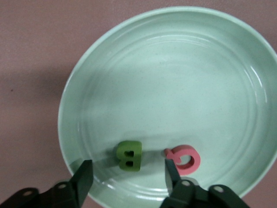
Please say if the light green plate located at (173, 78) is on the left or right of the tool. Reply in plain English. I'd say right.
